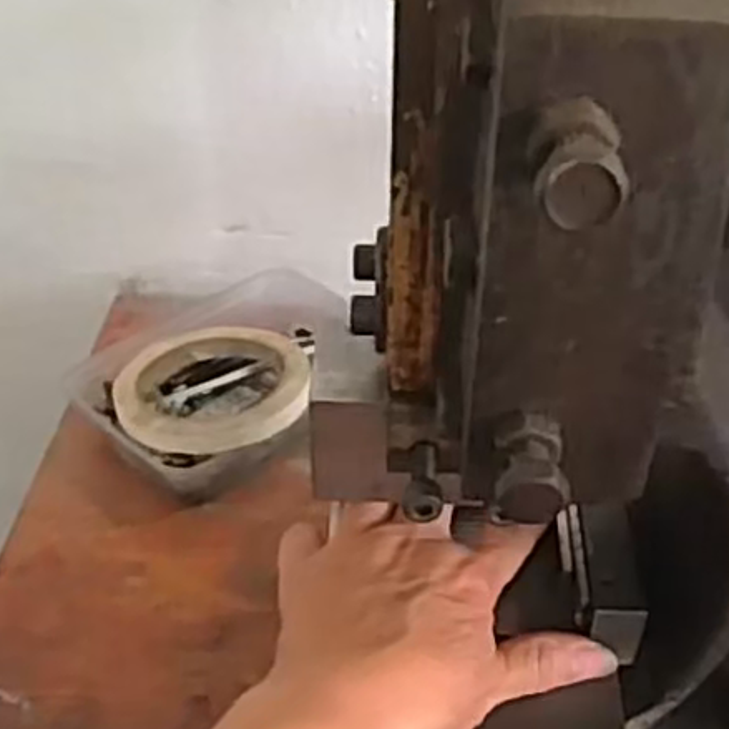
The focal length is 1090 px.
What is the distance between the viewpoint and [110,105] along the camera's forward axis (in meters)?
0.663

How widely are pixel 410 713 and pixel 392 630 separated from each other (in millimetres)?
30

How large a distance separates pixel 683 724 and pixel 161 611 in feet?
0.825

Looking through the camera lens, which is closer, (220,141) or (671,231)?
(671,231)

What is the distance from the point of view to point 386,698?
32.5 centimetres

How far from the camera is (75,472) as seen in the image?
59.3 centimetres

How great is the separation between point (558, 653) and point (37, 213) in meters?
0.470

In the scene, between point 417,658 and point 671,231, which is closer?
point 671,231

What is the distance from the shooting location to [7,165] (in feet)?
2.274

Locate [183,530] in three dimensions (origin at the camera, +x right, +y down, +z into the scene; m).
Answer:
(-0.094, 0.087, 0.571)

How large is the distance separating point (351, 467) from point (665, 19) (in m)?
0.203

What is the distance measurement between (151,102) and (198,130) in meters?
0.030

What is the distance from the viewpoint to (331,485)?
1.253ft

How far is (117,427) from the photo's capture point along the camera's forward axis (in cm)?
58.6

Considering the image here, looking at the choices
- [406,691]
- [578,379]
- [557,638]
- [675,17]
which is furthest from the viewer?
[557,638]

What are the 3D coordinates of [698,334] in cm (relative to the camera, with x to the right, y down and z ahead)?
(9.3, -0.8, 30.1)

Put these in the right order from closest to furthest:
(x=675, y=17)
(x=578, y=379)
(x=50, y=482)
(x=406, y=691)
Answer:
1. (x=675, y=17)
2. (x=578, y=379)
3. (x=406, y=691)
4. (x=50, y=482)

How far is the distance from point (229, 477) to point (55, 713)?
146mm

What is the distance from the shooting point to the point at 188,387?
0.631 meters

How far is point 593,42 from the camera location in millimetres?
223

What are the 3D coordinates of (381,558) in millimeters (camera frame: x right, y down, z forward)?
(6, 68, 380)

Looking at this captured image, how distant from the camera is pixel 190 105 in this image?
65.9 centimetres

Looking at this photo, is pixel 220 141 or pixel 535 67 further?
pixel 220 141
